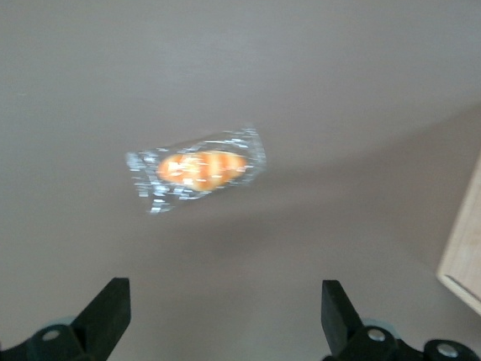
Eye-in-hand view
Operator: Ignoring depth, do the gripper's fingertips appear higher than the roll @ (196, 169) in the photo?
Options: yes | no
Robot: no
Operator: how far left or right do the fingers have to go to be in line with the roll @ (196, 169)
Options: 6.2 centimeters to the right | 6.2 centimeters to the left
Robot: 6.2 centimeters to the left
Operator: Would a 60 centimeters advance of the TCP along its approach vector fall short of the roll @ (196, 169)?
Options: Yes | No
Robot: No
